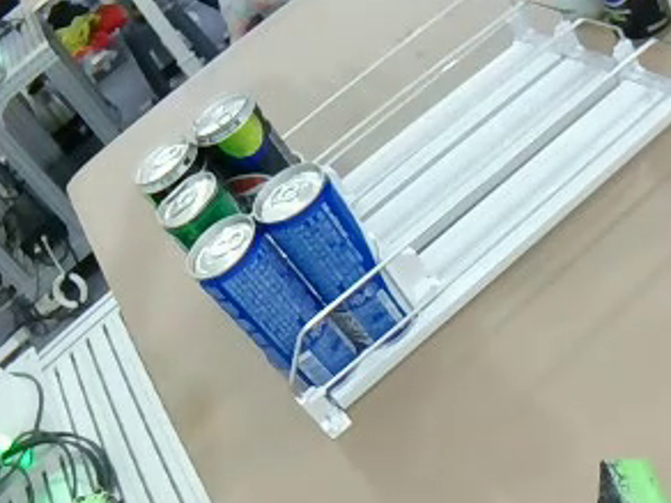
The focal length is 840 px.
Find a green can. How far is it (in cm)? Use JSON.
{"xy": [201, 200], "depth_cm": 55.6}
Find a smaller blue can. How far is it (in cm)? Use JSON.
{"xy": [235, 262], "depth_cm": 49.1}
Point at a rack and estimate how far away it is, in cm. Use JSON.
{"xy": [460, 164], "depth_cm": 68.3}
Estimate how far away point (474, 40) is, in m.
0.80
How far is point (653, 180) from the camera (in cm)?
57.6
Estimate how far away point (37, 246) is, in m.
2.83
